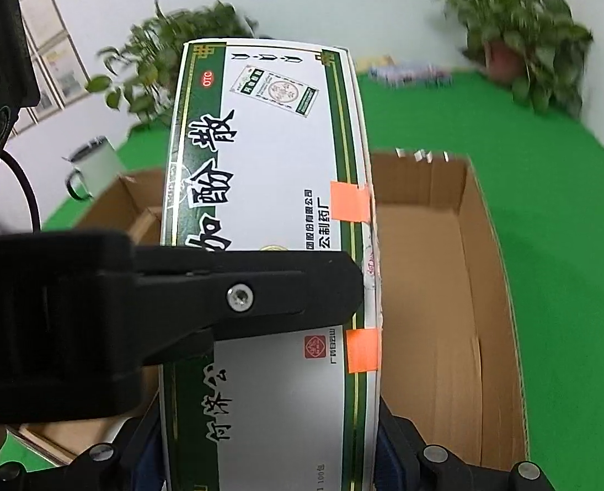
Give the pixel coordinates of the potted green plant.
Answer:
(522, 31)

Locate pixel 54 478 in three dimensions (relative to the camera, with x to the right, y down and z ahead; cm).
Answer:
(-7.2, 6.6, 6.2)

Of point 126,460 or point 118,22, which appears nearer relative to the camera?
point 126,460

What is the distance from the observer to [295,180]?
0.388 feet

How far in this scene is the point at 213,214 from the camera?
110 mm

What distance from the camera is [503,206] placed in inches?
16.99

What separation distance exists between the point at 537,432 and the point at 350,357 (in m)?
0.260

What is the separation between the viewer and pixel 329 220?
11.5 centimetres

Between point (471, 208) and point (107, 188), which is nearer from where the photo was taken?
point (471, 208)

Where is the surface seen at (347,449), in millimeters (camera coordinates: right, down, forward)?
(17, 68, 99)

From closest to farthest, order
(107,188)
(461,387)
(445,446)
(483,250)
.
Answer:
(445,446), (461,387), (483,250), (107,188)

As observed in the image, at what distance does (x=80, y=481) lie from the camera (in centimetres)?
6.1

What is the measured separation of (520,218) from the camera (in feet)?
1.349

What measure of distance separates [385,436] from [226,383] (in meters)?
0.055

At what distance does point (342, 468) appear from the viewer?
9.7 cm

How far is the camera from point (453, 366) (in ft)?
0.883

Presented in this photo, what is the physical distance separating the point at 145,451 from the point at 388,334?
0.852ft

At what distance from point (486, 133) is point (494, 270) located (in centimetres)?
46.2
